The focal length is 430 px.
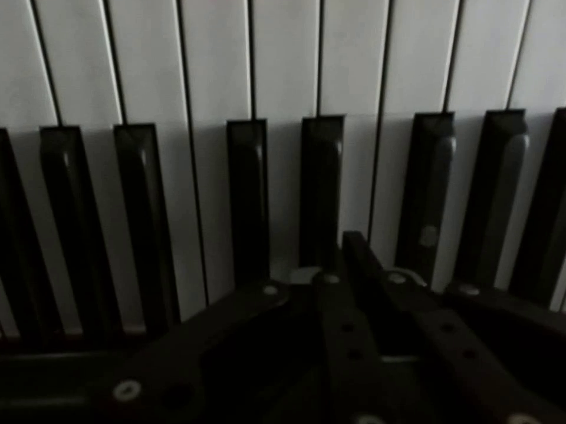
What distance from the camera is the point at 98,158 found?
161 millimetres

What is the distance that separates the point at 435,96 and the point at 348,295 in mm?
86

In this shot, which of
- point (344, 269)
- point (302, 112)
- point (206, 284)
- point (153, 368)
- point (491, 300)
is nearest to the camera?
point (153, 368)

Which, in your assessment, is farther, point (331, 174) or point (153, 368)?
point (331, 174)

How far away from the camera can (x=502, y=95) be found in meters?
0.164

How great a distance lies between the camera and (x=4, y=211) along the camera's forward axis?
0.156 meters

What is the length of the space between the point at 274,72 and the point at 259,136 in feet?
0.075

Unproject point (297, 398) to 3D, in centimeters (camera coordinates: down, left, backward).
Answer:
(3.7, -0.3, -8.5)

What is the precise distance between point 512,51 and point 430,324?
0.111 meters

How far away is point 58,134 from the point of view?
154 mm

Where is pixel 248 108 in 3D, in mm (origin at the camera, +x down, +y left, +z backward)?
(-38, 13, -158)

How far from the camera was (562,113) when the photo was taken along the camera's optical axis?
16.8cm

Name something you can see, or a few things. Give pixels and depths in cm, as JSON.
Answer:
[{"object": "black key", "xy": [322, 176], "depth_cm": 16.4}, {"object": "white keys", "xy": [285, 65], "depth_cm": 15.3}]

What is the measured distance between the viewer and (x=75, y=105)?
0.152 meters

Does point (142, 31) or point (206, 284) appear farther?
point (206, 284)

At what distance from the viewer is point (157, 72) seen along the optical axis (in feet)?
0.492

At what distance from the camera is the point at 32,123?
153 millimetres

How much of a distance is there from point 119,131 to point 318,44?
78 mm
